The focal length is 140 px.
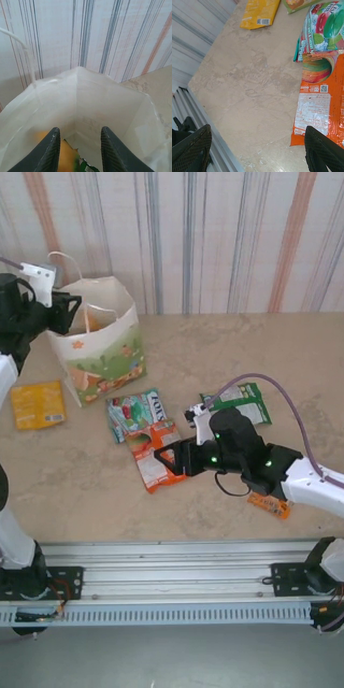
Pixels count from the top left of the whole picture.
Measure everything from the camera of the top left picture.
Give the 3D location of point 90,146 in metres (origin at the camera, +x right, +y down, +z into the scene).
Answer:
(0.012, 0.172, 0.396)

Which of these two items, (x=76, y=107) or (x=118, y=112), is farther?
(x=76, y=107)

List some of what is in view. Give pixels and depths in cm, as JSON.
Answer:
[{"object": "bag", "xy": [108, 104], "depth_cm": 24.3}]

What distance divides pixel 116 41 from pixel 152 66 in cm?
32.6

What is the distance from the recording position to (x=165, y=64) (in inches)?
29.04

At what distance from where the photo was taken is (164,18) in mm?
486

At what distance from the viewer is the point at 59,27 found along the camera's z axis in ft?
1.04

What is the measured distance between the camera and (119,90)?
21.5 cm

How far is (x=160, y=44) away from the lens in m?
0.59

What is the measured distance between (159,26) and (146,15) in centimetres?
10.3

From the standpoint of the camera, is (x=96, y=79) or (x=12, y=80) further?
(x=12, y=80)

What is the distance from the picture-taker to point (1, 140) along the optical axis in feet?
0.53

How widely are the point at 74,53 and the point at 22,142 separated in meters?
0.26

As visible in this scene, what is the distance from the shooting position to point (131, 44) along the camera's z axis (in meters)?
0.49

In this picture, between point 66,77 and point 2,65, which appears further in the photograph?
point 2,65

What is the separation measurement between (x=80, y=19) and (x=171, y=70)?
0.61 metres

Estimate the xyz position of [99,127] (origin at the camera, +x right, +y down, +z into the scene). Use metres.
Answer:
(0.028, 0.092, 0.310)

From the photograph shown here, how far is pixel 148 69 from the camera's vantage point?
679 mm
